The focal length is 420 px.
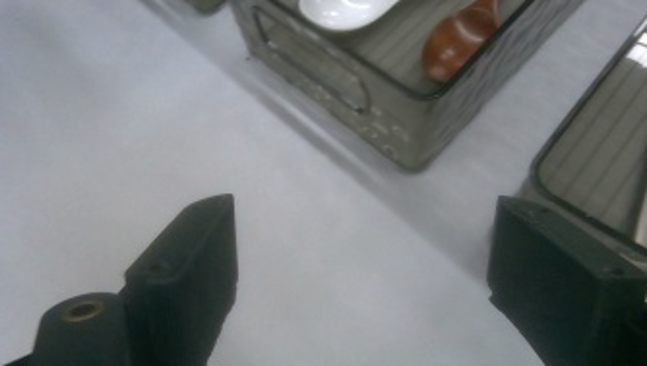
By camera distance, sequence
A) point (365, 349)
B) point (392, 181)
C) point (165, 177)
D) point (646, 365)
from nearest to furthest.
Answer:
point (646, 365), point (365, 349), point (392, 181), point (165, 177)

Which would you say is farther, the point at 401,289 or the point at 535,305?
the point at 401,289

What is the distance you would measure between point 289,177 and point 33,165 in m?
0.175

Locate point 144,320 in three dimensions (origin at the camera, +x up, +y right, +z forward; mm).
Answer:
(-22, -28, 66)

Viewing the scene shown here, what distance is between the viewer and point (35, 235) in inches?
10.14

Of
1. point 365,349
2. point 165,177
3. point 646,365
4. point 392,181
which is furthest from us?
point 165,177

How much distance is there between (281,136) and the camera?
0.264 meters

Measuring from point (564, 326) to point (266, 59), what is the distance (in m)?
0.241

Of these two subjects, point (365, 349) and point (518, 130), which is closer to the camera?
point (365, 349)

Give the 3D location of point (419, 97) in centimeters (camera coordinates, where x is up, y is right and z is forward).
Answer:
(3.5, 3.9, 17.3)

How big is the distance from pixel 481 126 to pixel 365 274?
111 millimetres

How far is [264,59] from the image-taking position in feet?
0.918

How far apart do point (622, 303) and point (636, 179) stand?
20.1 cm

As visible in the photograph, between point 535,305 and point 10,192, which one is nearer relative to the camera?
point 535,305

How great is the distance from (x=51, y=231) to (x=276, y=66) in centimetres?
17.3

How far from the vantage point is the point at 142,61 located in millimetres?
304

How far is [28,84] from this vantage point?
1.011 ft

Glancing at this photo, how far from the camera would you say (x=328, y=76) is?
0.727 ft

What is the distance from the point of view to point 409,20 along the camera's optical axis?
28.5cm

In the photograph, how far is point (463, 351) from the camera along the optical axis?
0.203 meters

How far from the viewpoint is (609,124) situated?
0.238m

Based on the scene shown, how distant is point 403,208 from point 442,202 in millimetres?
22

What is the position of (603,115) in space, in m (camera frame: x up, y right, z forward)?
(0.039, 0.161, 0.241)
